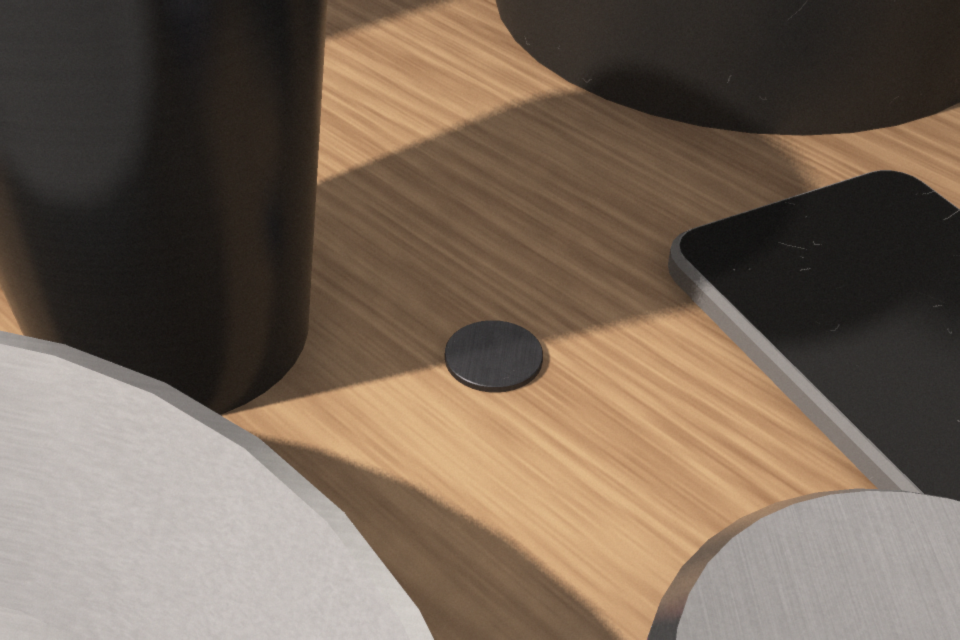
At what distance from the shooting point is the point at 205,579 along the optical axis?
20.2cm

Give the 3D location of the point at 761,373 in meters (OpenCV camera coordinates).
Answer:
(0.062, 0.012, 0.277)

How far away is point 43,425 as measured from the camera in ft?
0.70

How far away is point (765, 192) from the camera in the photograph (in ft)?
1.08

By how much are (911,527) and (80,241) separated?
149mm

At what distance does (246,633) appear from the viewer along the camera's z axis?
7.73 inches

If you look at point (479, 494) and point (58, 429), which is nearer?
point (58, 429)

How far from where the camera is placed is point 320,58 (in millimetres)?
233

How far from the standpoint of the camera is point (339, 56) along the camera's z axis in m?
0.38

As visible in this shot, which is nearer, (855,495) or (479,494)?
(855,495)

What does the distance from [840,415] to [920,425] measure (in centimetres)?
1.6

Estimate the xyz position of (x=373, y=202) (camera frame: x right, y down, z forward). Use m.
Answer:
(-0.027, -0.030, 0.322)

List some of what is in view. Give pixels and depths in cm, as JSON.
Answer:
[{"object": "coin", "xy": [493, 356], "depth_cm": 27.6}]

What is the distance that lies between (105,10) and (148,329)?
71 mm

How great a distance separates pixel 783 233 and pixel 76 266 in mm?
165

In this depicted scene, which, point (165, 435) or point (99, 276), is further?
point (99, 276)

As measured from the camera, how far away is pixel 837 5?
1.060ft

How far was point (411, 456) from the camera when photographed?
0.841ft
